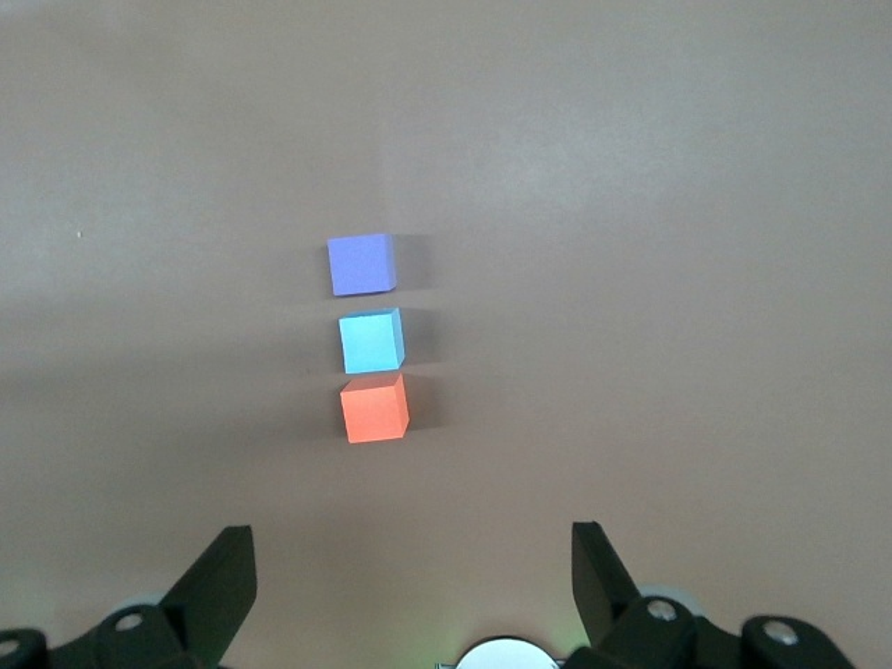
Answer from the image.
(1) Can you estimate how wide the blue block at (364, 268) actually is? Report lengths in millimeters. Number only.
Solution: 67
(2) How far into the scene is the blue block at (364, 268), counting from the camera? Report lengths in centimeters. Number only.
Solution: 57.3
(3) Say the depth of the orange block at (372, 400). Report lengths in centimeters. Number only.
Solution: 60.1
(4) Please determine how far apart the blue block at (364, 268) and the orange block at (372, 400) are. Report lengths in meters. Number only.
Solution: 0.146
